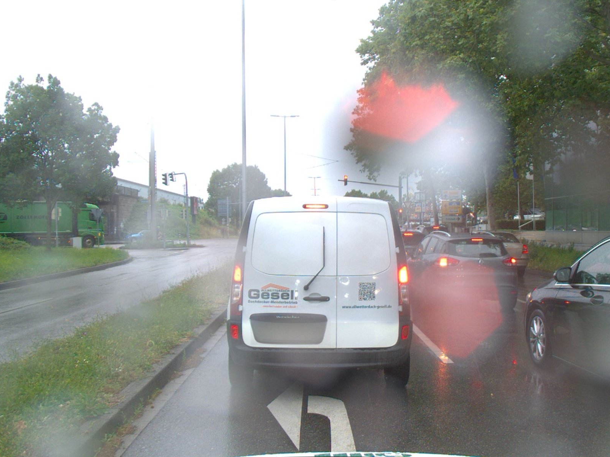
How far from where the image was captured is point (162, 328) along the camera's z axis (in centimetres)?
759

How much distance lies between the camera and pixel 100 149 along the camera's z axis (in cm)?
3325

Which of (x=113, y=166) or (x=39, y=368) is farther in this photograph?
(x=113, y=166)

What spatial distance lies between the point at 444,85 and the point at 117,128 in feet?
70.8

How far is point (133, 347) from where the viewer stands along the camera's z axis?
6.15m

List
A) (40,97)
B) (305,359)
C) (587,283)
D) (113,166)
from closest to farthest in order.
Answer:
(305,359) < (587,283) < (40,97) < (113,166)

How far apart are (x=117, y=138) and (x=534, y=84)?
22.1 m

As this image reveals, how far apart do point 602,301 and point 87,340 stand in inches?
214

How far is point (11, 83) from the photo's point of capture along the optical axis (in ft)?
105

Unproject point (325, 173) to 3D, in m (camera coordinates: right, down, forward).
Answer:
(0.18, -0.46, 5.45)

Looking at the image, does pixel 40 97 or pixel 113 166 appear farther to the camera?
pixel 113 166

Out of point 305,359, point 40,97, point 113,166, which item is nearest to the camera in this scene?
point 305,359

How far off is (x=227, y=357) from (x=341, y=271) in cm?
123

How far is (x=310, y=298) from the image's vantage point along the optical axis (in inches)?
217

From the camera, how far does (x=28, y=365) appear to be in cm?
649

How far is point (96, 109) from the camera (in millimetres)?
32190

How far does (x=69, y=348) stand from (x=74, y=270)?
762 inches

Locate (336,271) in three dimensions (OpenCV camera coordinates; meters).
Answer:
(0.28, 0.37, 5.48)

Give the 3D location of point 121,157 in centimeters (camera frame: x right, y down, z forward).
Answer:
(-943, -348, 3209)

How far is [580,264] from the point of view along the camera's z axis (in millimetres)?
6113

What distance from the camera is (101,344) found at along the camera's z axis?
691 centimetres

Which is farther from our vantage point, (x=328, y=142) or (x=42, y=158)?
(x=42, y=158)

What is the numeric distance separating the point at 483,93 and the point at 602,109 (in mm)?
3441
